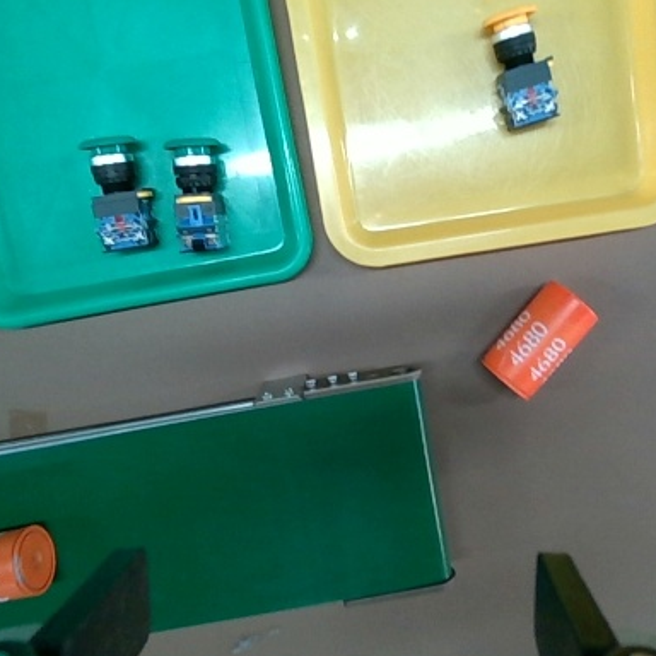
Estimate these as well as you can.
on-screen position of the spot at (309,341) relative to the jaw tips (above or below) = above
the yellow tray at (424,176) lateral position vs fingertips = right 3.8 cm
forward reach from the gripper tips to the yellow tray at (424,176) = 34.4 cm
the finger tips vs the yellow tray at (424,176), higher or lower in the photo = lower
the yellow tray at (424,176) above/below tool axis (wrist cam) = up 13.4 cm
